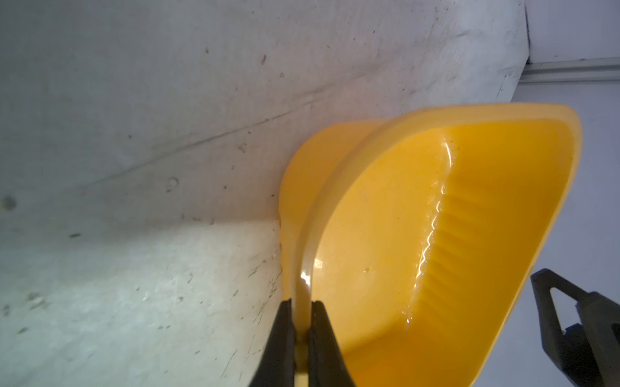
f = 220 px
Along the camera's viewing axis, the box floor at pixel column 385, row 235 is 17 centimeters out.
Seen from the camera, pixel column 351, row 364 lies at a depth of 20 centimeters.
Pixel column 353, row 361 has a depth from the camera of 20 centimeters.
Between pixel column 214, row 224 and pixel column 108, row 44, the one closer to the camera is pixel column 108, row 44.
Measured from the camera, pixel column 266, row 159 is 11 centimeters away.
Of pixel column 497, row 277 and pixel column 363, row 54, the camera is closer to pixel column 363, row 54.
